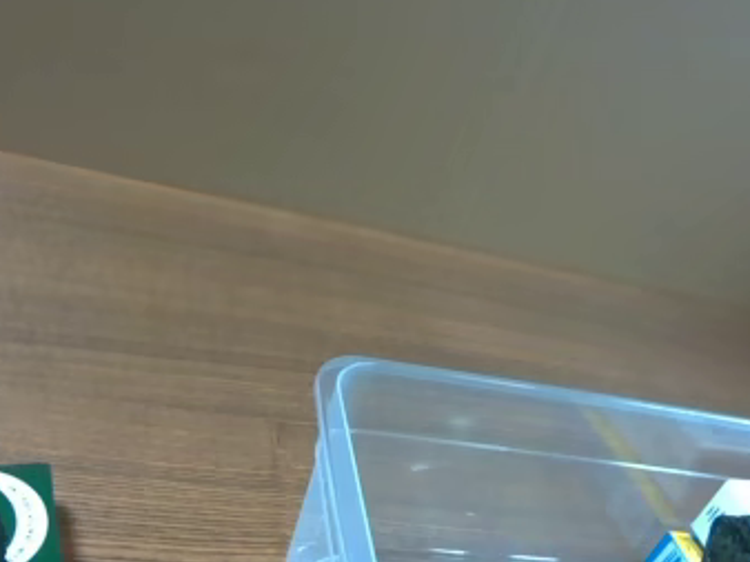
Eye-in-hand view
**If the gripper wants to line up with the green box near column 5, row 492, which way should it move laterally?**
left

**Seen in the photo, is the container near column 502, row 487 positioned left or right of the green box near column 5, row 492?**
right

